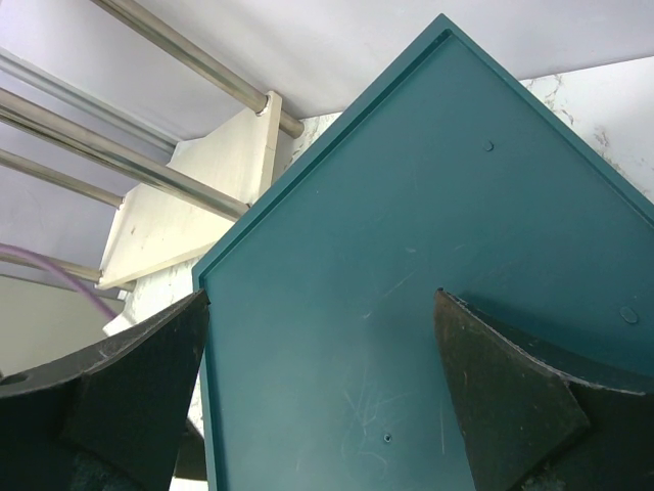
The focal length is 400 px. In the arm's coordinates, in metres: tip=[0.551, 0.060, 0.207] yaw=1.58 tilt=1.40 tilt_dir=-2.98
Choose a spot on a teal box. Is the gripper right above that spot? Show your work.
Teal box: pixel (448, 183)
Spot straight below the gripper: (375, 322)
Error right in the image ≈ 0.042 m
Error up in the image ≈ 0.053 m
Image right, in the arm's axes = (cos(yaw), sin(yaw)) = (cos(1.58), sin(1.58)) = (-0.009, 1.000)
Image up, in the arm's axes = (-sin(yaw), cos(yaw)) = (-1.000, -0.009)
Move = error right × image right + error up × image up = 0.042 × (-0.009, 1.000) + 0.053 × (-1.000, -0.009) = (-0.053, 0.042) m
Goal = tip + move = (0.551, 0.060) + (-0.053, 0.042) = (0.498, 0.102) m
Distance to move = √((-0.053)² + 0.042²) = 0.068 m
Lined up (within 0.02 m)? 0.068 ≥ 0.02, so no
